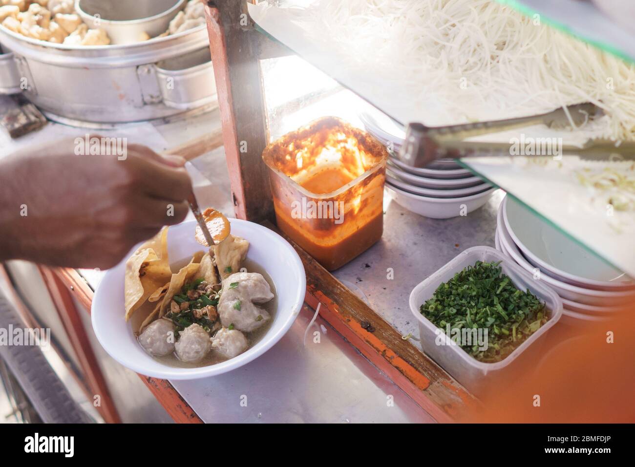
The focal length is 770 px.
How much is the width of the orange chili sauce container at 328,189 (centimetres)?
10.5 cm.
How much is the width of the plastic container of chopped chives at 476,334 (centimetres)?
10.7 cm.
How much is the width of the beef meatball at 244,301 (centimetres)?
4.4 cm.
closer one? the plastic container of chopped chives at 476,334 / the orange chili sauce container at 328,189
The plastic container of chopped chives.
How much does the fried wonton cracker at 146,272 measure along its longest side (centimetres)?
8.9 cm.
